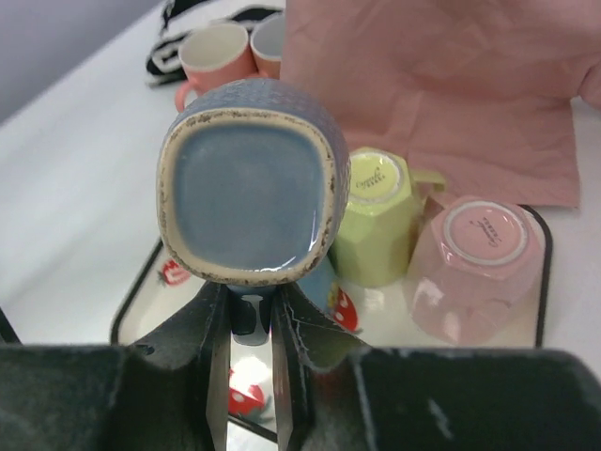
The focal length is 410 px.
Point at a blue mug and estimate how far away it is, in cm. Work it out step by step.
Location: (254, 174)
Opposite edges: (163, 143), (338, 227)
Span in pixels = sqrt((338 - 163)^2 + (227 - 143)^2) = 194 px
True span ≈ 4.6 cm
Depth = focal length * true span / span in pixels = 410 * 4.6 / 194 = 9.7 cm
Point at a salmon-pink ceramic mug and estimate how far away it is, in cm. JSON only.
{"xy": [478, 254], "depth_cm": 25.0}
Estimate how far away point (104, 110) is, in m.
0.603
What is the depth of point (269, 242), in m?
0.099
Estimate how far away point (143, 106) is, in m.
0.585
